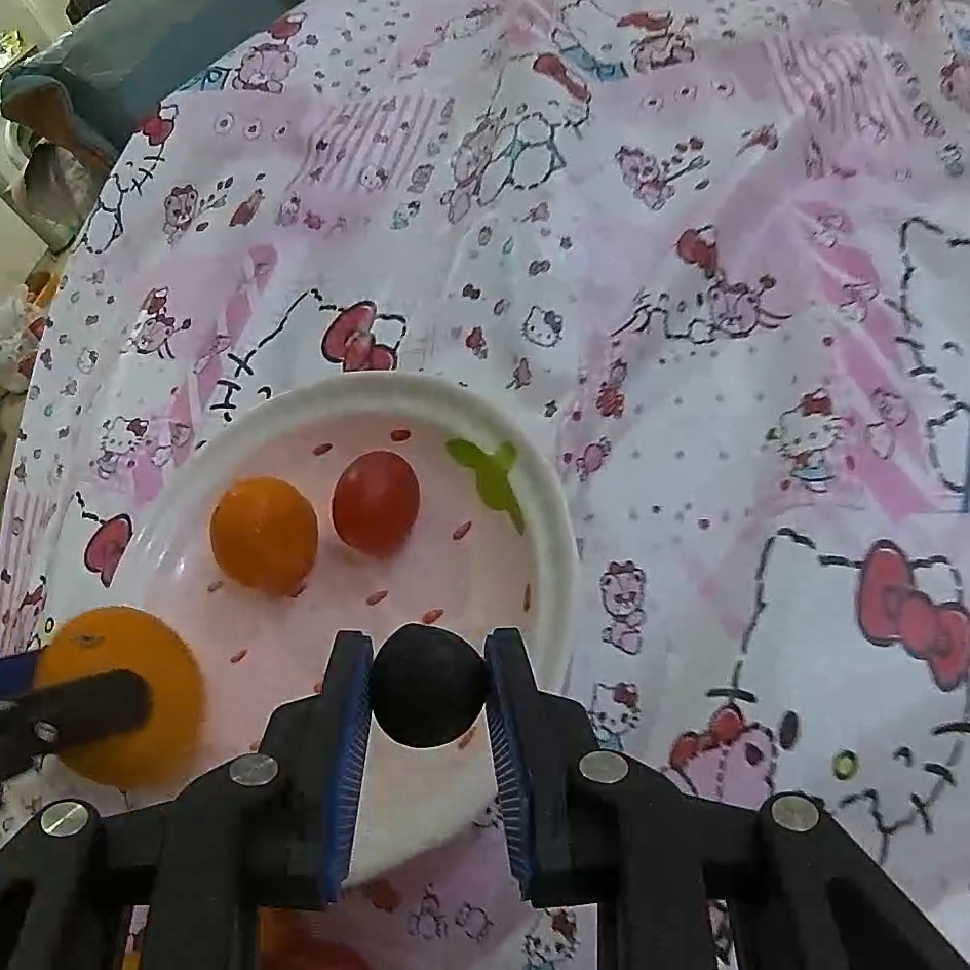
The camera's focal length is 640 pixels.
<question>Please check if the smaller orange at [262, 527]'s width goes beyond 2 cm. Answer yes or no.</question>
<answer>yes</answer>
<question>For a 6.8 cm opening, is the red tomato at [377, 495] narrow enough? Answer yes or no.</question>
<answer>yes</answer>
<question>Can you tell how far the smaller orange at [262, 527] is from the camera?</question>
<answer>That's 23.1 cm.</answer>
